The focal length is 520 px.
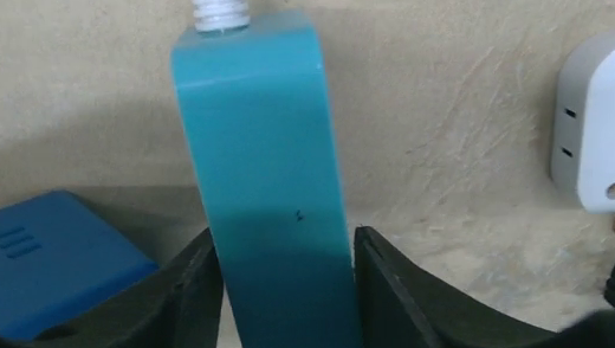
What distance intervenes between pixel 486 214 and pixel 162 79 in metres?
0.115

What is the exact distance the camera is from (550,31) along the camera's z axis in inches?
6.03

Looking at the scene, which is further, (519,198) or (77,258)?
(519,198)

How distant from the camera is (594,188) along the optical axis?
0.517 ft

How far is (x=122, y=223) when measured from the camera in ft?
0.550

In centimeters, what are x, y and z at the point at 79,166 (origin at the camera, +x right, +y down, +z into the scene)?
(-7.1, -0.2, 15.9)

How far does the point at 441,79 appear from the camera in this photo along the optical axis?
0.157 meters

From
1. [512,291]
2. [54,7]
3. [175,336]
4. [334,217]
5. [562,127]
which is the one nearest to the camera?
[175,336]

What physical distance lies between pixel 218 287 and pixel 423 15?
9.6 cm

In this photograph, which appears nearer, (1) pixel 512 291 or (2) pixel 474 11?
(2) pixel 474 11

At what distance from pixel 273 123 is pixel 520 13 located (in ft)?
0.296

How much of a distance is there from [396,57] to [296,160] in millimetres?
61

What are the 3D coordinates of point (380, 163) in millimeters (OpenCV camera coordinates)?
(23, -3, 166)

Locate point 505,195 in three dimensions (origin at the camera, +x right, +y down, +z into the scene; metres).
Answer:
(0.067, 0.007, 0.175)

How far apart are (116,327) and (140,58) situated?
0.298 feet

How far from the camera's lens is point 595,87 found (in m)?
0.144

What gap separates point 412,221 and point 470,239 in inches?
0.89

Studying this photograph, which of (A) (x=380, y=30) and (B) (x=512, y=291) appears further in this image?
(B) (x=512, y=291)

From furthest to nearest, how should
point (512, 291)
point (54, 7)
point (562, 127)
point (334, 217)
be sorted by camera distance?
point (512, 291)
point (562, 127)
point (54, 7)
point (334, 217)

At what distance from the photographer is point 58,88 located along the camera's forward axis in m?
0.148

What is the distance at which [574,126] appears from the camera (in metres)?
0.154

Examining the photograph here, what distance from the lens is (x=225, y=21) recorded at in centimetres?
11.5

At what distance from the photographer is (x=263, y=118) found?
0.346 feet
